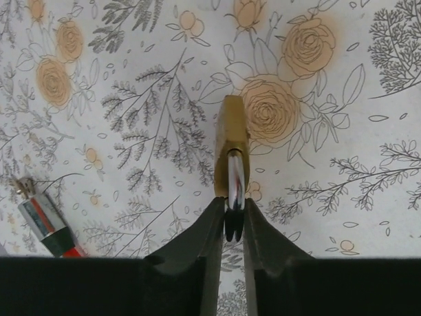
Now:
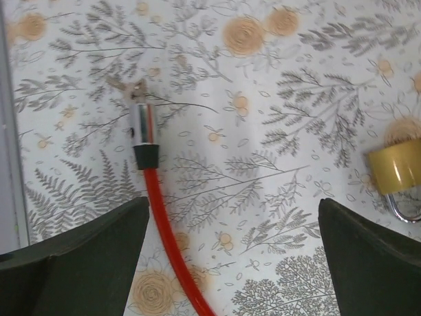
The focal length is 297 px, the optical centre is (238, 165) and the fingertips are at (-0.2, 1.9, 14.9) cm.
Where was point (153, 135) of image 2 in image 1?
[51, 223]
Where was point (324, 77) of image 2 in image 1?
[137, 82]
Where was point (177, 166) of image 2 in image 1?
[89, 236]
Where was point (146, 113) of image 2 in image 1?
[34, 208]
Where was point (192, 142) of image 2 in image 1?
[84, 211]
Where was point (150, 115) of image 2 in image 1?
[38, 207]
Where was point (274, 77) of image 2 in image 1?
[98, 112]
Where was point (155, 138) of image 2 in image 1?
[56, 222]
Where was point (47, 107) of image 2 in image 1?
[0, 220]
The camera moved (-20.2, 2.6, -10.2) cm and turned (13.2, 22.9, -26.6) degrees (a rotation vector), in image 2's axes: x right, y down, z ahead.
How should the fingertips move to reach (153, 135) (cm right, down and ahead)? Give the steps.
Match in image 1: (51, 223)
Lens distortion: small
With the camera's turn undone = (51, 223) rotated by (-13.2, -22.9, 26.6) degrees = (-236, 163)
Shift in x = -236 - 153 = -389 px
Pixels from centre = -236 - 238 = -474 px
Depth = (focal length * move right - pixels from centre * move ahead) / shift = (297 * (-20.2) - (-474) * (-10.2)) / (-389) = (-5999.4 - 4834.8) / (-389) = -10834.2 / (-389) = 27.9 cm
Right of the camera = (x - centre x) * depth / focal length = (153 - 238) * 27.9 / 297 = -8.0 cm
Down from the camera = (y - centre y) * depth / focal length = (135 - 165) * 27.9 / 297 = -2.8 cm
From the fingertips = (right, down, depth) - fingertips = (-8.0, -2.8, 27.9) - (-0.2, 1.9, 14.9) = (-7.8, -4.7, 13.0) cm
Between the fingers? no
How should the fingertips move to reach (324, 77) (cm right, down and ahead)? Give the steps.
Match in image 1: (137, 82)
Lens distortion: small
With the camera's turn undone = (137, 82) rotated by (-13.2, -22.9, 26.6) degrees = (36, 70)
Shift in x = 36 - 324 = -288 px
Pixels from centre = 36 - 238 = -202 px
Depth = (focal length * move right - pixels from centre * move ahead) / shift = (297 * (-20.2) - (-202) * (-10.2)) / (-288) = (-5999.4 - 2060.4) / (-288) = -8059.8 / (-288) = 28.0 cm
Right of the camera = (x - centre x) * depth / focal length = (324 - 238) * 28.0 / 297 = 8.1 cm
Down from the camera = (y - centre y) * depth / focal length = (77 - 165) * 28.0 / 297 = -8.3 cm
From the fingertips = (right, down, depth) - fingertips = (8.1, -8.3, 28.0) - (-0.2, 1.9, 14.9) = (8.3, -10.2, 13.1) cm
Between the fingers? no
